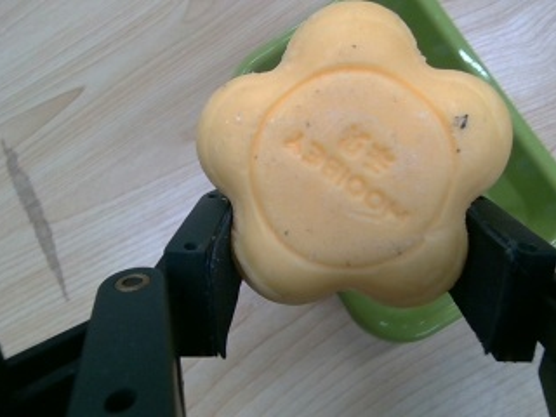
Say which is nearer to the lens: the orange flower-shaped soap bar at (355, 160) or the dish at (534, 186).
orange flower-shaped soap bar
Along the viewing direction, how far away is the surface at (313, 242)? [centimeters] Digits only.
7.4
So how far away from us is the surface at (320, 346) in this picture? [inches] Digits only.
6.7
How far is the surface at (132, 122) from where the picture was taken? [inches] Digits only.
7.8
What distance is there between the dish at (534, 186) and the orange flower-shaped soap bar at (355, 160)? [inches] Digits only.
4.0
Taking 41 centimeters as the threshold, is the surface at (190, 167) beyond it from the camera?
No
